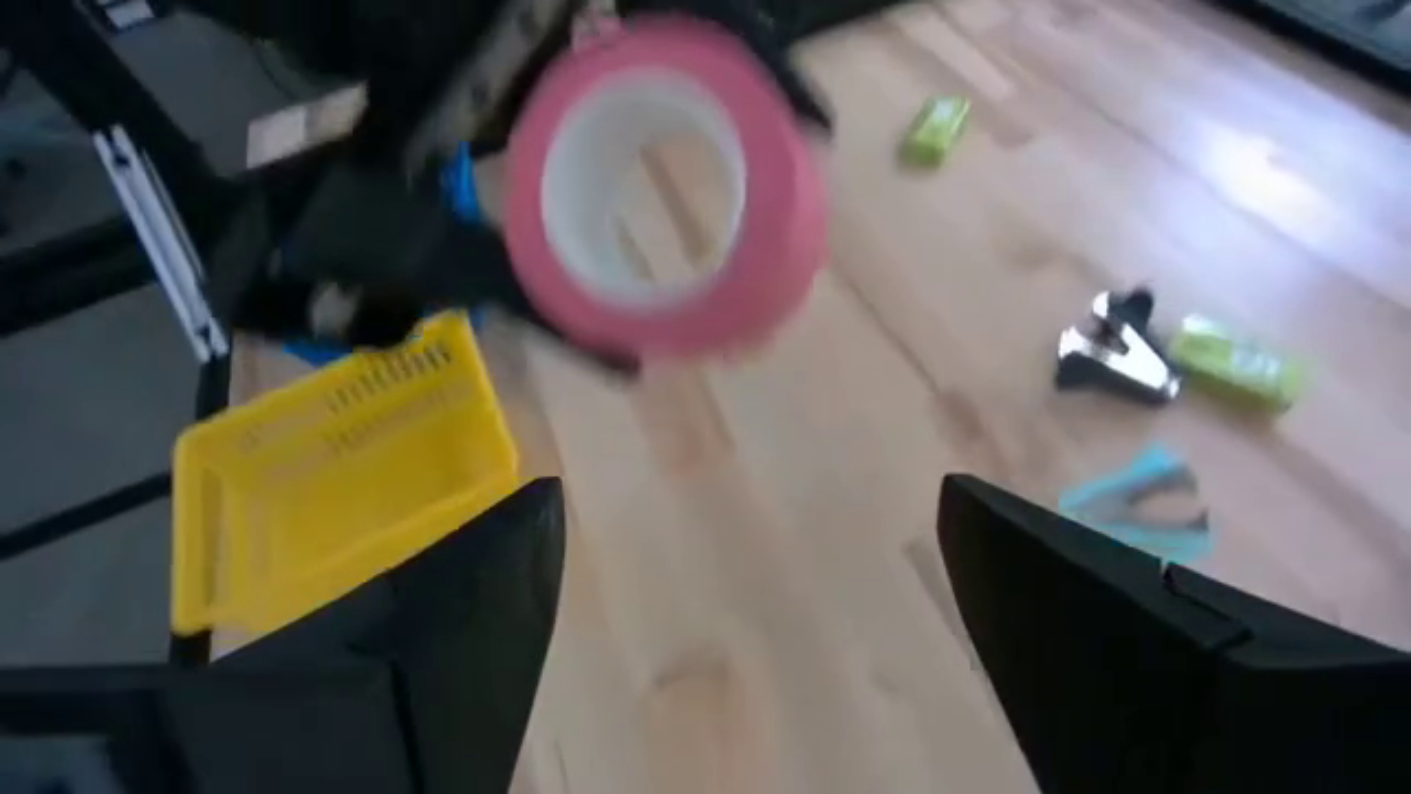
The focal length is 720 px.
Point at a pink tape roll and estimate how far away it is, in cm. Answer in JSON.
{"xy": [664, 78], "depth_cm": 13.7}
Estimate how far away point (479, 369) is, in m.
0.35
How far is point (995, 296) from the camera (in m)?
0.39
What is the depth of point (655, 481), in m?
0.36
